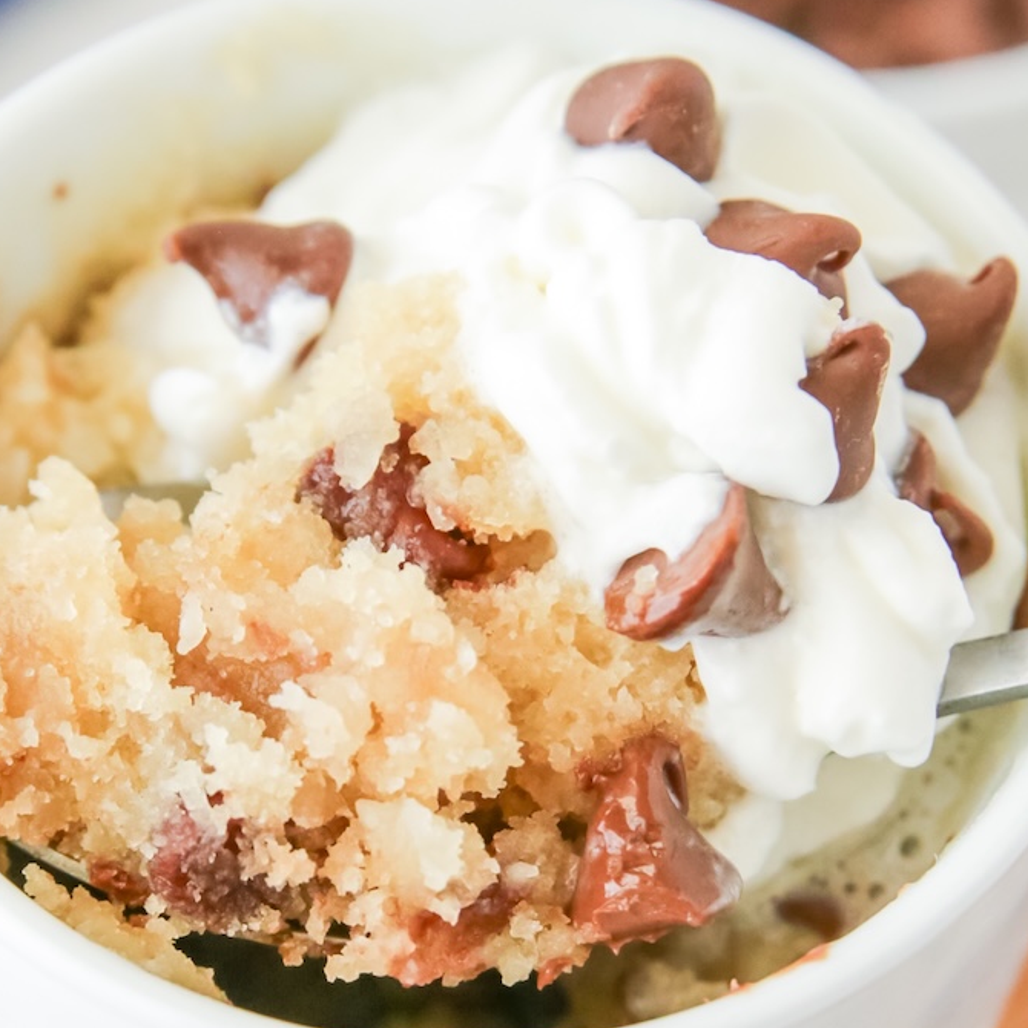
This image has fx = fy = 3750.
(1) Give me the range from the camera to the chocolate chip at 648,852.
Solution: 0.220 meters
(2) Let's figure out how wide the chocolate chip at 648,852 is.
Solution: 0.009 meters
